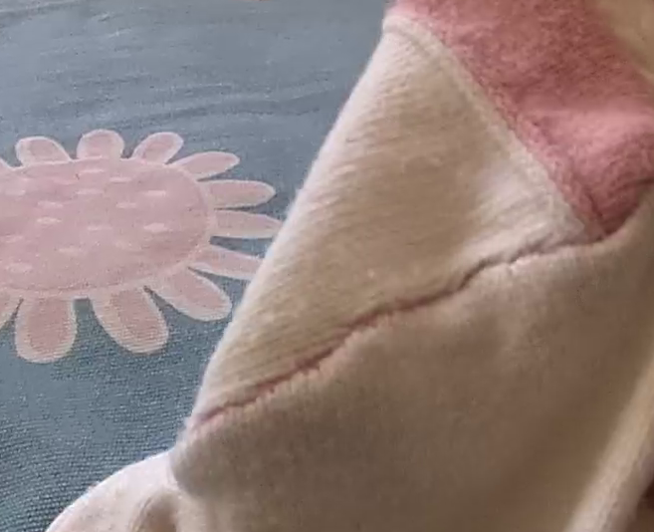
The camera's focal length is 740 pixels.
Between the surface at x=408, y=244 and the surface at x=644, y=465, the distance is 4.7 cm.
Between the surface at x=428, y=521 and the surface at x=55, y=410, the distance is 12.0 cm.
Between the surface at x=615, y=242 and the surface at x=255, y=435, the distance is 6.1 cm.
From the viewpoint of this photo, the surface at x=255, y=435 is 10.9 cm away.
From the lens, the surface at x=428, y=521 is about 10.9 cm away.
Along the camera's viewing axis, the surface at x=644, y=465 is 9.6 cm out.
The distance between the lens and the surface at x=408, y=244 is 11.3 cm.
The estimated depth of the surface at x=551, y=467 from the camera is 10.6 cm.
